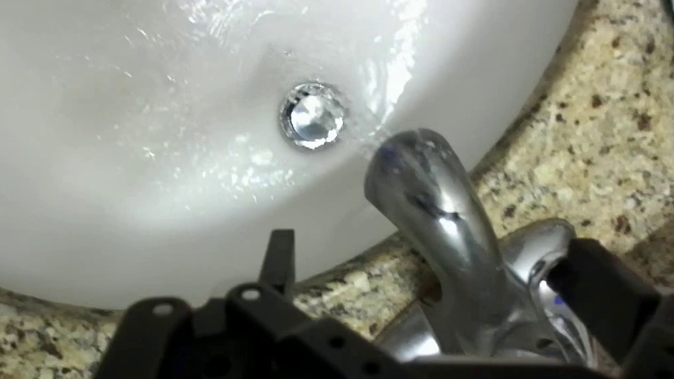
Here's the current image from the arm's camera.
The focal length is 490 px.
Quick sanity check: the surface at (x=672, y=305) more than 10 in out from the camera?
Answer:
no
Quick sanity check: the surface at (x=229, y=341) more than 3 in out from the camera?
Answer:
yes
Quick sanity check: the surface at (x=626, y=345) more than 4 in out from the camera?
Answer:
yes
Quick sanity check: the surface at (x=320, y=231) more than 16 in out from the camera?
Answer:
no
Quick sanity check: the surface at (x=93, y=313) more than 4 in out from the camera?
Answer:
yes
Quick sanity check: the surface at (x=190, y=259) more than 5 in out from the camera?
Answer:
yes
